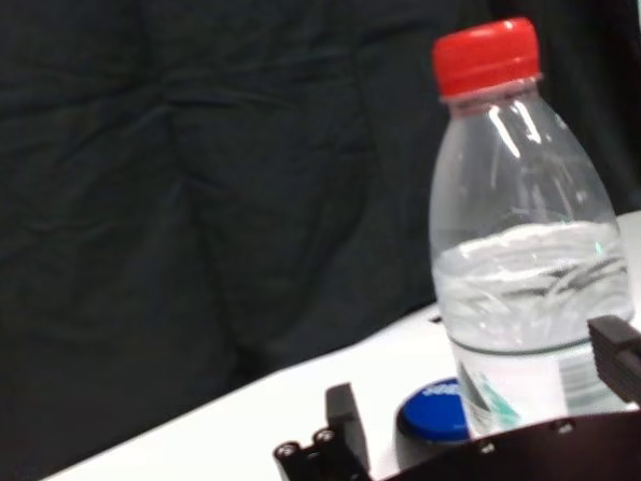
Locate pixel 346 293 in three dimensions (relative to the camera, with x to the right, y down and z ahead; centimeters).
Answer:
(2.4, 4.9, 60.0)

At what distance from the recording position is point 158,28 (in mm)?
508

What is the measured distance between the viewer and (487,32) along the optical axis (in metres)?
0.20

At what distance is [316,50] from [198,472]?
1.161 ft

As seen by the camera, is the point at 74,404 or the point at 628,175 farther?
the point at 628,175

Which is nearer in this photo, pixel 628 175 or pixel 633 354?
pixel 633 354

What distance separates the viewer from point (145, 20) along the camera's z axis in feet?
1.65

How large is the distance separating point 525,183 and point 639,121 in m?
0.70

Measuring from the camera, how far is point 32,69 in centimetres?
45.1

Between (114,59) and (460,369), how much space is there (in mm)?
379

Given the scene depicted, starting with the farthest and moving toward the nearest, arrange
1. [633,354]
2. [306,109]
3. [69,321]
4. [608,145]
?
[608,145]
[306,109]
[69,321]
[633,354]

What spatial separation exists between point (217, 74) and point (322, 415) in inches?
11.11

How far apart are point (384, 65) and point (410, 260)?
0.610 feet

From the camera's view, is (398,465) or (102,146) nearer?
(398,465)

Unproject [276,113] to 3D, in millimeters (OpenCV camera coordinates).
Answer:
(-37, -108, 551)

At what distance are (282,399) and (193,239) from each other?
15.3cm

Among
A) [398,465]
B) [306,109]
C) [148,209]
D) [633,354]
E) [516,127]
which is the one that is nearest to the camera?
[633,354]

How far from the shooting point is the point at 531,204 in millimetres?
198

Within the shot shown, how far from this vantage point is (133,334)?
518 millimetres

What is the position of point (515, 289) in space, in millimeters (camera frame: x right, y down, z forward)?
(60, 15, 199)

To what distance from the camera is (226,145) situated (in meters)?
0.54

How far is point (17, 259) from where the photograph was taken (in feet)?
1.51

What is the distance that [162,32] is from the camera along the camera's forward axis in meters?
0.51
